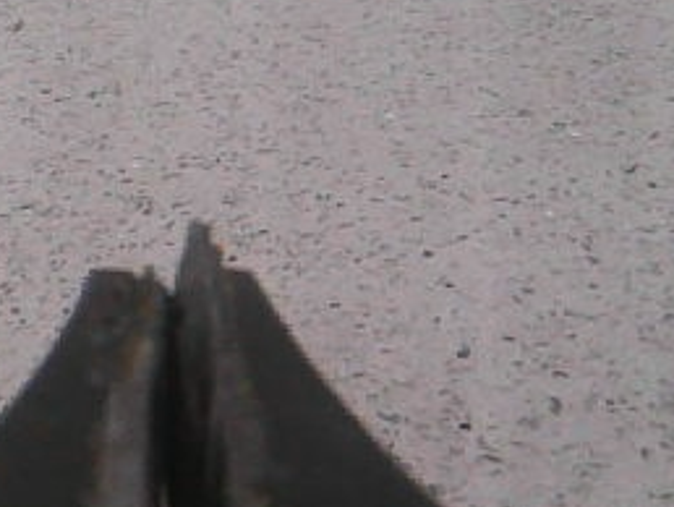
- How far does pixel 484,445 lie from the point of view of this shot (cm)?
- 22.6 centimeters
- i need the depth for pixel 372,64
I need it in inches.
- 13.9 inches
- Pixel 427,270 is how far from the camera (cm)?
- 26.9 centimeters
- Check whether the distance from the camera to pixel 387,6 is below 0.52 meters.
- yes
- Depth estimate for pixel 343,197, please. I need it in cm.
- 29.4 centimeters
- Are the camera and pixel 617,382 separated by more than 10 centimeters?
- yes
